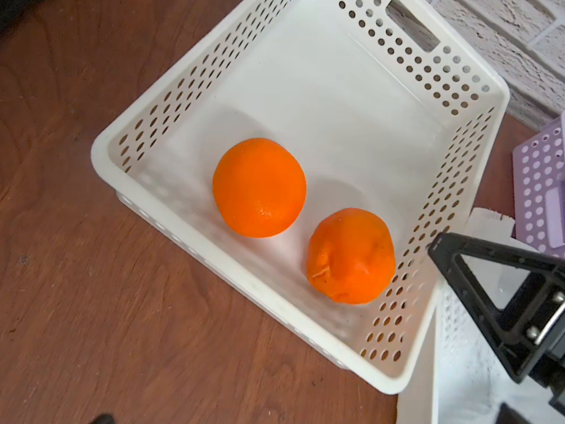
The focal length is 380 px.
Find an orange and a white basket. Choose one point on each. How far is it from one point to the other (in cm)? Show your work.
Orange: pixel (259, 179), depth ≈ 29.7 cm
White basket: pixel (308, 72), depth ≈ 41.9 cm
Offset across the image ≈ 12.6 cm
Depth offset = 41.9 − 29.7 = 12.2 cm
Straight-line distance = √(offset across the image² + depth offset²) = √(12.6² + 12.2²) = 17.5 cm
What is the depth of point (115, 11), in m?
0.35
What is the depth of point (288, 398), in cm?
31.7
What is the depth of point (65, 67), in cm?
32.0
